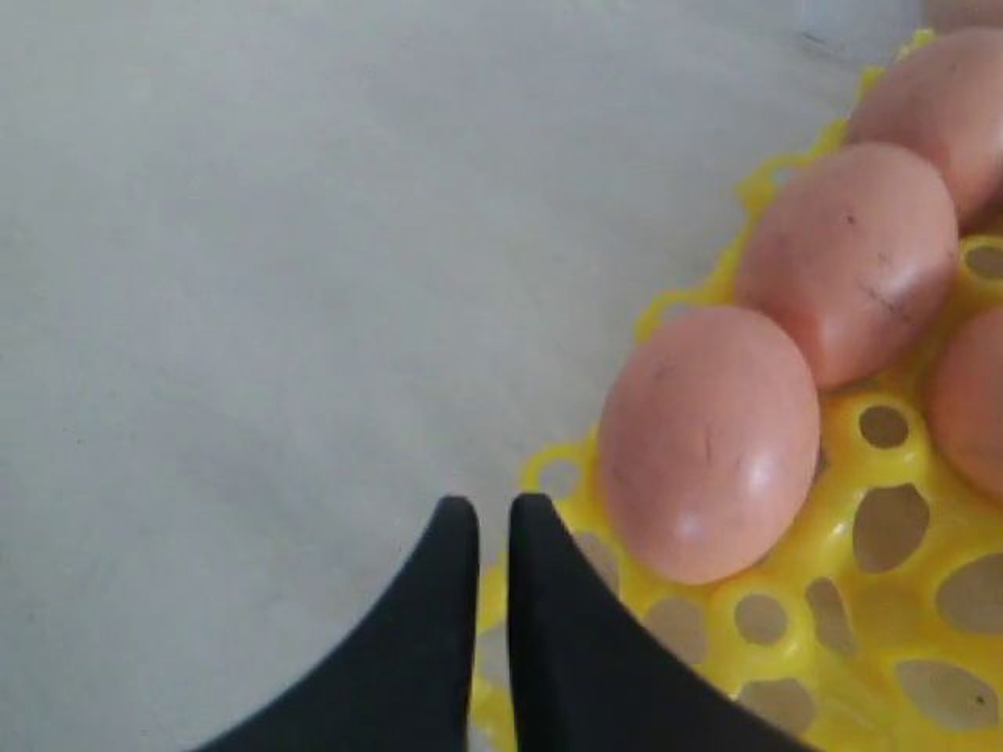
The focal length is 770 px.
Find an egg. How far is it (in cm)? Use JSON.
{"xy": [709, 444], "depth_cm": 14.4}
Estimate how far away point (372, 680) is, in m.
0.071
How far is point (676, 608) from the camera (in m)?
0.167
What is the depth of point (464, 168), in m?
0.280
